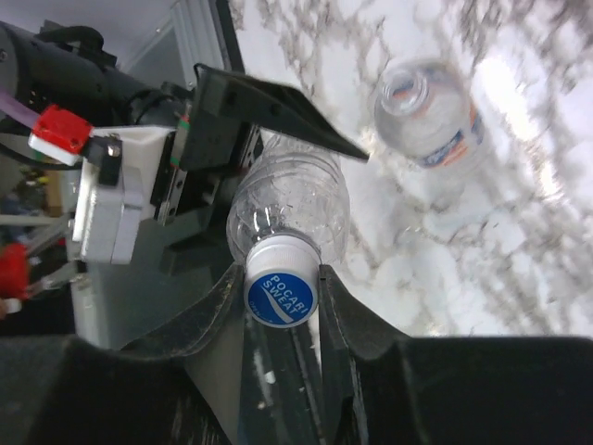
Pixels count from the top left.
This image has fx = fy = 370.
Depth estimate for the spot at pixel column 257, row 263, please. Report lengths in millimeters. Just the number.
136
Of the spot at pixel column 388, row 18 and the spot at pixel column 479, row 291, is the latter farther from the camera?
no
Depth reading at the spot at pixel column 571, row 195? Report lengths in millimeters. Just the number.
335
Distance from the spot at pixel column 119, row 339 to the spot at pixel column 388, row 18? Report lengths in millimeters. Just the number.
739
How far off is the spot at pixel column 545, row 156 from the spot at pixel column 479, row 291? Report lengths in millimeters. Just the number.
147
